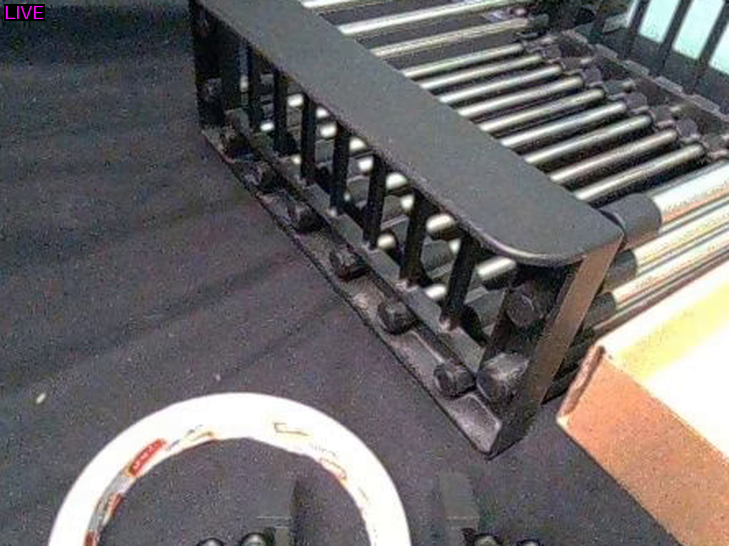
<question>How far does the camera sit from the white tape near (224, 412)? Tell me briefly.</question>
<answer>7.6 inches from the camera.</answer>
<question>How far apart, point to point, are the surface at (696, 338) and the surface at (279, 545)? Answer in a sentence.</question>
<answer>I get 6.6 inches.</answer>
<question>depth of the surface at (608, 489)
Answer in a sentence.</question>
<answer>I'd estimate 7.7 inches.</answer>
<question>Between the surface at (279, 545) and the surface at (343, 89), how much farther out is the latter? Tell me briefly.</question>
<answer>1.2 inches, approximately.</answer>
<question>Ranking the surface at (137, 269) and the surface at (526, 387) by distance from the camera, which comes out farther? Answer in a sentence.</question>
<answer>The surface at (137, 269) is the more distant one.</answer>
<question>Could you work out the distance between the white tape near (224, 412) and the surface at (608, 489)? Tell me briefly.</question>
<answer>Close to 4.7 inches.</answer>
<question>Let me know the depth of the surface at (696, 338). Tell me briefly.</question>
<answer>Approximately 9.2 inches.</answer>
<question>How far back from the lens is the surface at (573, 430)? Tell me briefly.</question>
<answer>8.1 inches or so.</answer>
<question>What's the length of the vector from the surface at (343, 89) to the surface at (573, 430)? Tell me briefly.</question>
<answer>About 5.0 inches, straight-line.</answer>
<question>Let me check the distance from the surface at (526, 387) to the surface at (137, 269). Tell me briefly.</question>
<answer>6.1 inches</answer>
